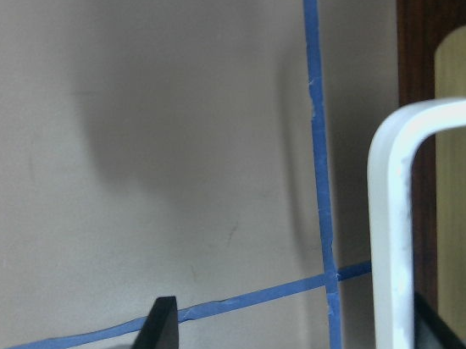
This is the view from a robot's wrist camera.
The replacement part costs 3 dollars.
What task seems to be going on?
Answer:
Possibly reaching for or gripping a handle.
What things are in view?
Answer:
A grey surface with blue lines, a pale curved handle, a brown and tan edge, and dark gripper parts.
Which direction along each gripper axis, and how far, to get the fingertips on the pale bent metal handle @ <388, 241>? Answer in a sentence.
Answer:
The pale bent metal handle @ <388, 241> is 37 millimeters right, 32 millimeters up and 14 millimeters back.
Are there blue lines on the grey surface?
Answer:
Yes, blue lines run across the grey surface.
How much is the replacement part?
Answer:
The replacement part costs 3 dollars.
